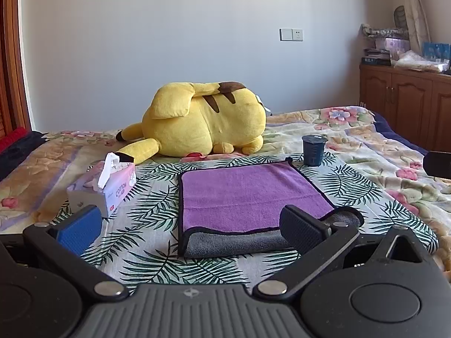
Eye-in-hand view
Question: To push the dark blue cup toward the yellow plush toy, should I put my hand on the left or right side of the dark blue cup, as seen from the camera? Return JSON.
Answer: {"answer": "right"}

Question: To blur out the dark blue cup for privacy, which half of the image should I blur, right or left? Return JSON.
Answer: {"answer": "right"}

